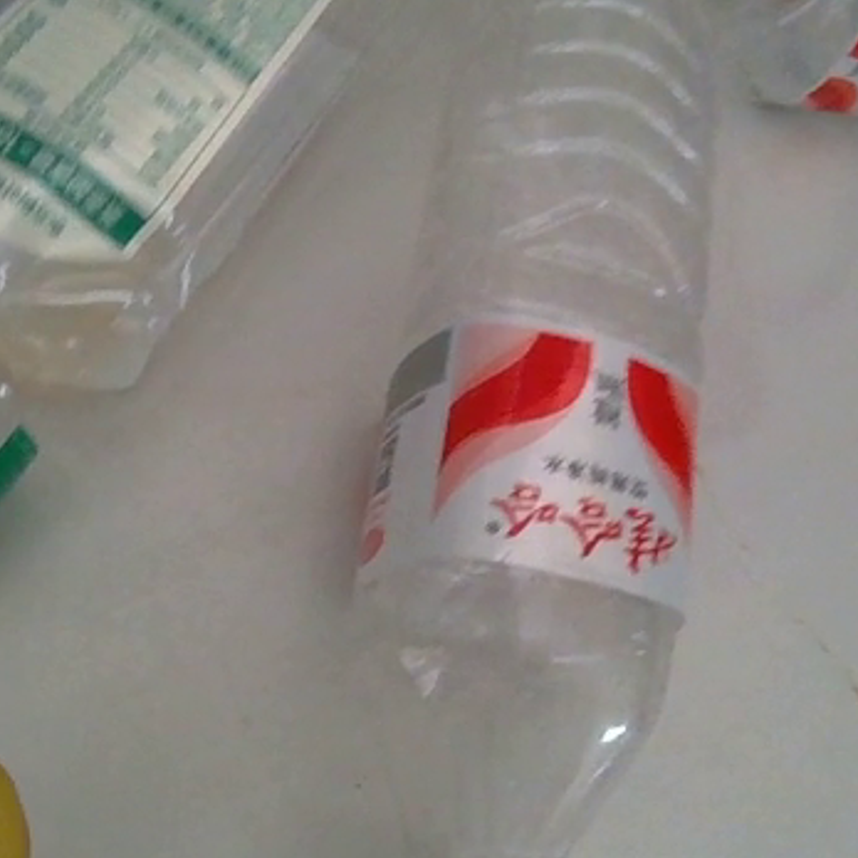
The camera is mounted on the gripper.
(1) Numbering the items starting from the image's right edge, which gets number 1, the green-printed white label seen at (63,132) or the white-labelled bottle seen at (530,508)?
Solution: the white-labelled bottle
(2) To tow the white-labelled bottle seen at (530,508) farther from the green-printed white label seen at (63,132), which way should the robot drag it, left or right?
Solution: right
